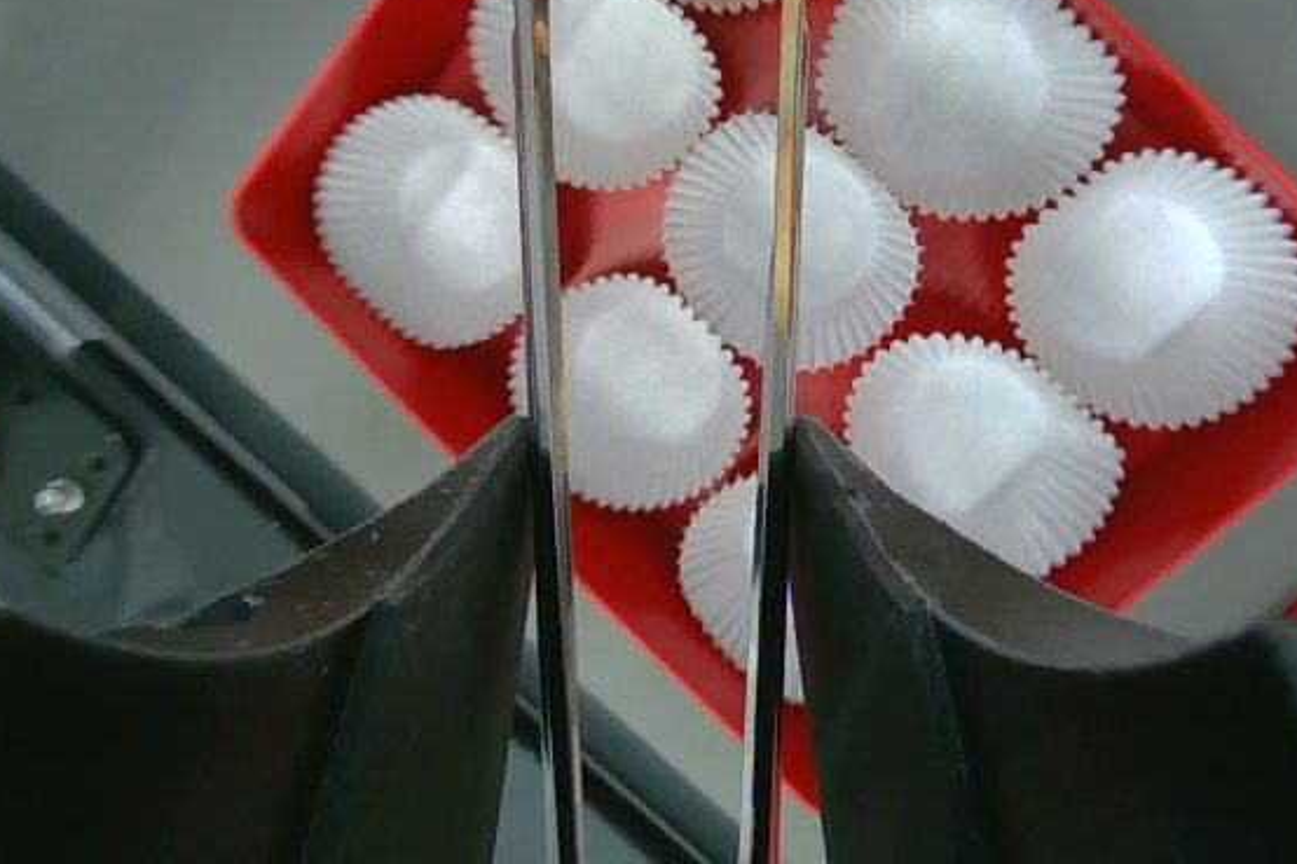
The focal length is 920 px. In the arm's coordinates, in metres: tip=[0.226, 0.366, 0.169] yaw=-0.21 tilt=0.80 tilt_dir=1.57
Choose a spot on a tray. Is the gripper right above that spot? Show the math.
Tray: at (1190, 478)
Going straight down, the gripper lands at: (753, 339)
Error right in the picture ≈ 0.121 m
Error up in the picture ≈ -0.034 m
Picture right, in the arm's axes = (cos(yaw), sin(yaw)) = (cos(-0.21), sin(-0.21)) = (0.978, -0.208)
Picture up, in the arm's axes = (-sin(yaw), cos(yaw)) = (0.208, 0.978)
Move = error right × picture right + error up × picture up = 0.121 × (0.978, -0.208) + (-0.034) × (0.208, 0.978) = (0.111, -0.058) m
New position = tip + move = (0.226, 0.366) + (0.111, -0.058) = (0.337, 0.308) m
Distance to move = √(0.111² + (-0.058)²) = 0.125 m
Lined up (within 0.02 m)? 0.125 ≥ 0.02, so no
